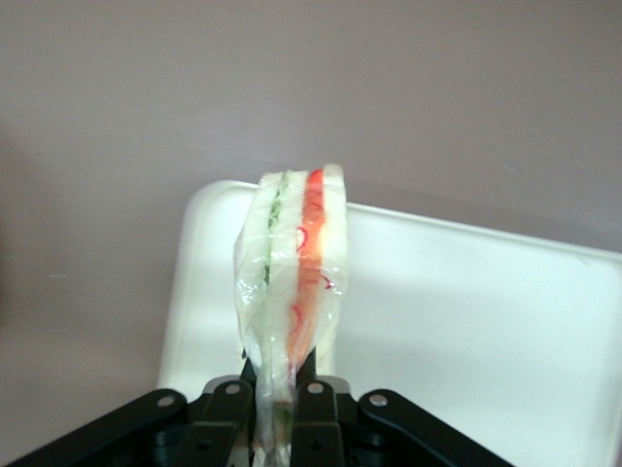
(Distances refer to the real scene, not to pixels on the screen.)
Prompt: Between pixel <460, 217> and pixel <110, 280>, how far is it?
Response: About 28.2 cm apart.

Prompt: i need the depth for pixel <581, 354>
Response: 31.6 cm.

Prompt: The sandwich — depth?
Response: Roughly 14.5 cm from the viewpoint.

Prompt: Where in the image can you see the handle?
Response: I can't spot any handle.

